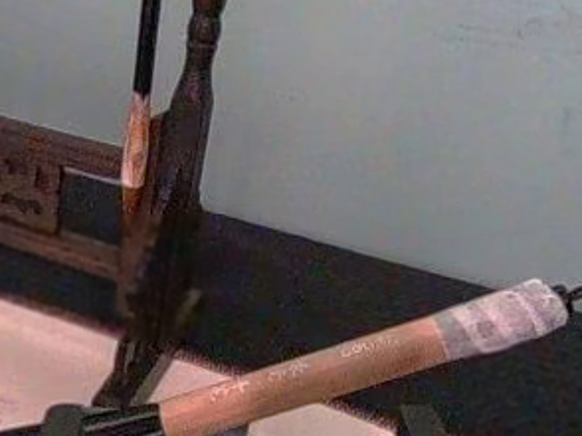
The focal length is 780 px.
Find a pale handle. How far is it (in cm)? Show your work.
Location: (523, 312)
Edge pixels: (164, 430), (561, 300)
Apparent size = √((561 − 164)² + (430 − 300)²) = 418 px
Real size ≈ 11.3 cm
Distance from the camera = focal length × real size ÷ apparent size = 780 × 11.3 ÷ 418 = 21.1 cm
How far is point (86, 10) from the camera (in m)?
0.496
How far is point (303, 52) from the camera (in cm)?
45.8
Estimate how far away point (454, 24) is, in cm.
42.4
